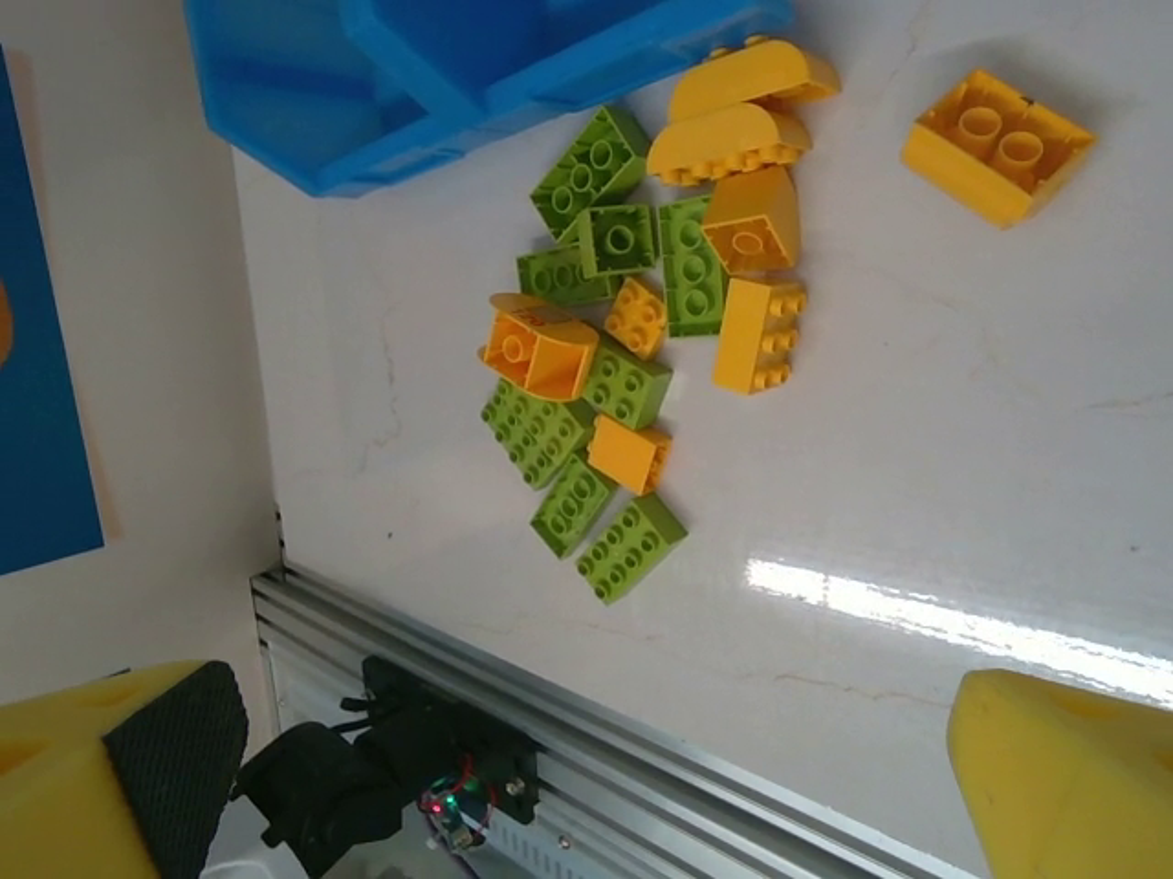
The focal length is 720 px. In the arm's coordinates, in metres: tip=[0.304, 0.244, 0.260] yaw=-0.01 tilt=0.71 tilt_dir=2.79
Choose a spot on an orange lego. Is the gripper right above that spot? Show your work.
Orange lego: at (539, 347)
Going straight down, the gripper lands at: (990, 411)
Offset right in the picture ≈ -0.182 m
Offset up in the picture ≈ 0.015 m
Picture right, in the arm's axes = (cos(yaw), sin(yaw)) = (cos(-0.01), sin(-0.01)) = (1.000, -0.010)
Picture up, in the arm's axes = (-sin(yaw), cos(yaw)) = (0.010, 1.000)
Move = offset right × picture right + offset up × picture up = -0.182 × (1.000, -0.010) + 0.015 × (0.010, 1.000) = (-0.182, 0.017) m
New position = tip + move = (0.304, 0.244) + (-0.182, 0.017) = (0.122, 0.261) m
Distance to move = √((-0.182)² + 0.017²) = 0.183 m
Lined up (within 0.02 m)? 0.183 ≥ 0.02, so no
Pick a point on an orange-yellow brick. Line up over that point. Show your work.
Orange-yellow brick: at (629, 456)
Going straight down, the gripper lands at: (990, 411)
Offset right in the picture ≈ -0.163 m
Offset up in the picture ≈ -0.045 m
Picture right, in the arm's axes = (cos(yaw), sin(yaw)) = (cos(-0.01), sin(-0.01)) = (1.000, -0.010)
Picture up, in the arm's axes = (-sin(yaw), cos(yaw)) = (0.010, 1.000)
Move = offset right × picture right + offset up × picture up = -0.163 × (1.000, -0.010) + (-0.045) × (0.010, 1.000) = (-0.163, -0.043) m
New position = tip + move = (0.304, 0.244) + (-0.163, -0.043) = (0.141, 0.201) m
Distance to move = √((-0.163)² + (-0.043)²) = 0.169 m
Lined up before moving (within 0.02 m)? 0.169 ≥ 0.02, so no
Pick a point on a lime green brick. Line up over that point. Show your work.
Lime green brick: at (646, 530)
Going straight down, the gripper lands at: (990, 411)
Offset right in the picture ≈ -0.148 m
Offset up in the picture ≈ -0.081 m
Picture right, in the arm's axes = (cos(yaw), sin(yaw)) = (cos(-0.01), sin(-0.01)) = (1.000, -0.010)
Picture up, in the arm's axes = (-sin(yaw), cos(yaw)) = (0.010, 1.000)
Move = offset right × picture right + offset up × picture up = -0.148 × (1.000, -0.010) + (-0.081) × (0.010, 1.000) = (-0.149, -0.080) m
New position = tip + move = (0.304, 0.244) + (-0.149, -0.080) = (0.155, 0.164) m
Distance to move = √((-0.149)² + (-0.080)²) = 0.169 m
Lined up before moving (within 0.02 m)? 0.169 ≥ 0.02, so no
